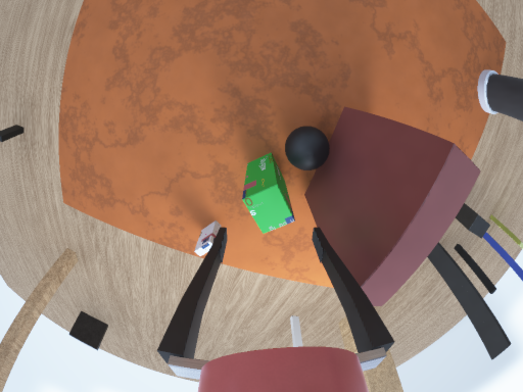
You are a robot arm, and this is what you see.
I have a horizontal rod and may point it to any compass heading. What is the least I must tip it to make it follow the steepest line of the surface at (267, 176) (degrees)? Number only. 90
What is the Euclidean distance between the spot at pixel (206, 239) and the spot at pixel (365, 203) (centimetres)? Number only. 22.7
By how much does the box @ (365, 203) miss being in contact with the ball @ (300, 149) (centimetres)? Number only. 0.6
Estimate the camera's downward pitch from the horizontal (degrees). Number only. 62
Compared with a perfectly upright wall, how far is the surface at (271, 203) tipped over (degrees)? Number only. 90
